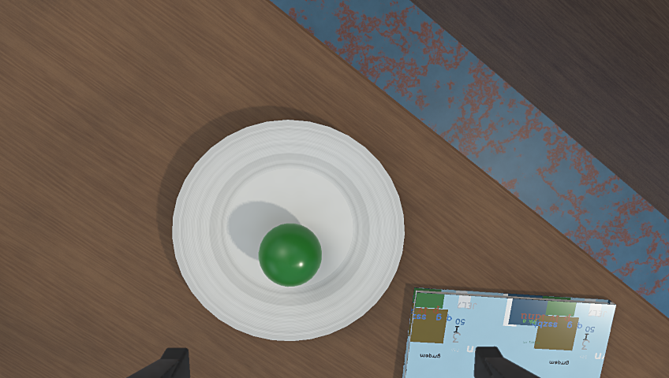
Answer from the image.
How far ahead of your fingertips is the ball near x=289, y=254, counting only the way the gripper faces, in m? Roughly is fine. about 0.20m
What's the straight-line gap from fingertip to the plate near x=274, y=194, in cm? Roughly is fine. about 25cm
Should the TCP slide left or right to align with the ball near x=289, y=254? left
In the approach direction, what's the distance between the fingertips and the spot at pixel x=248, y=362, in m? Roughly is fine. about 0.25m
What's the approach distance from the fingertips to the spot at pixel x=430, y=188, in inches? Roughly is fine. about 10in
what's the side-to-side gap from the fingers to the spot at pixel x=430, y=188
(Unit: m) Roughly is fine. right: 0.08m
